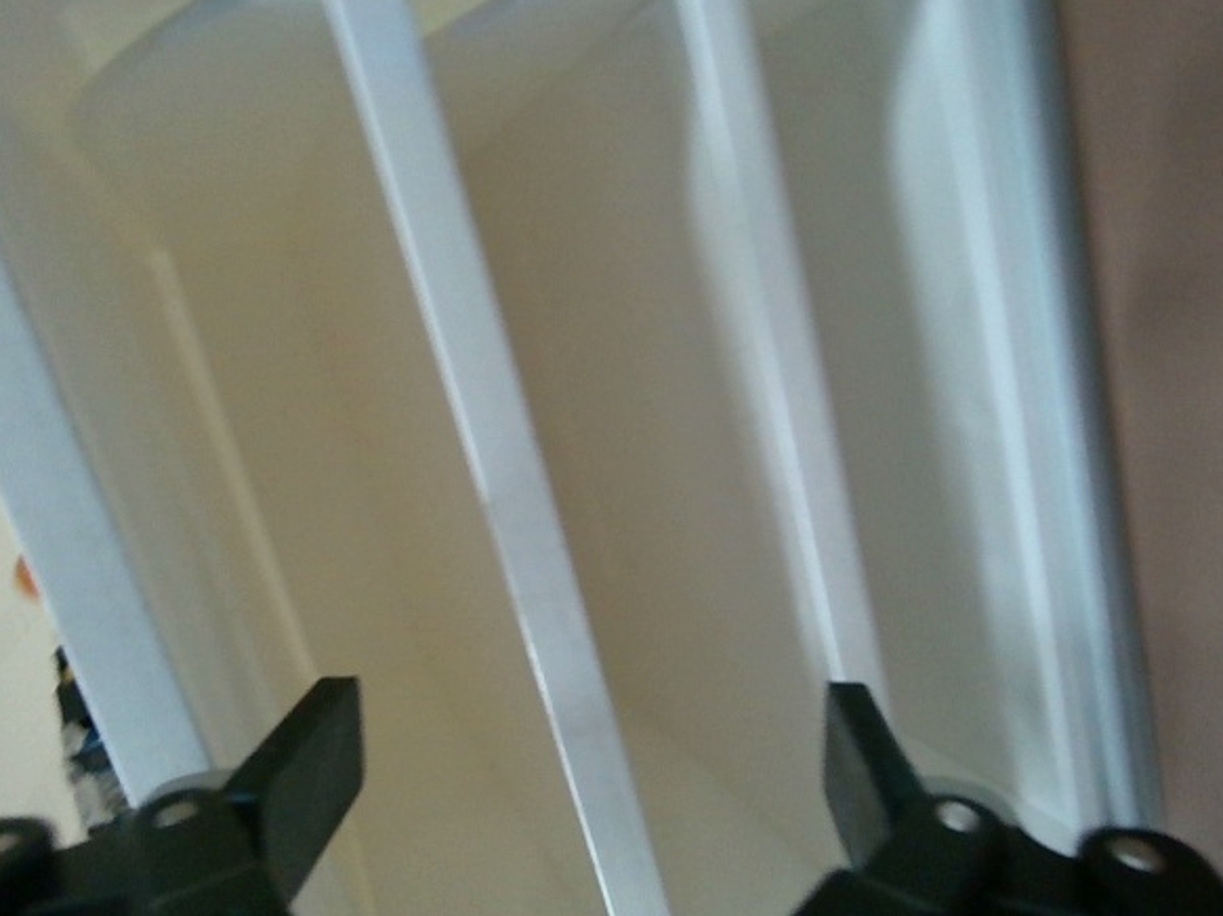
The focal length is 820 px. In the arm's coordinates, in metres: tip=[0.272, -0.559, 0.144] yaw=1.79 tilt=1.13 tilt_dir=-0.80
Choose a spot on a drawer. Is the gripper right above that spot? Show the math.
Drawer: pixel (597, 538)
Spot straight below the gripper: (592, 728)
Gap right in the image: about -0.117 m
Gap up in the image: about -0.063 m (measured in the arm's xy plane; from this camera angle, the point appears above the landing spot)
Image right, in the arm's axes = (cos(yaw), sin(yaw)) = (cos(1.79), sin(1.79)) = (-0.217, 0.976)
Image up, in the arm's axes = (-sin(yaw), cos(yaw)) = (-0.976, -0.217)
Move = gap right * image right + gap up * image up = -0.117 * (-0.217, 0.976) + (-0.063) * (-0.976, -0.217) = (0.087, -0.101) m
Goal = tip + move = (0.272, -0.559) + (0.087, -0.101) = (0.359, -0.660) m
Distance to move = sqrt(0.087^2 + (-0.101)^2) = 0.133 m
Lined up (within 0.02 m)? 0.133 >= 0.02, so no
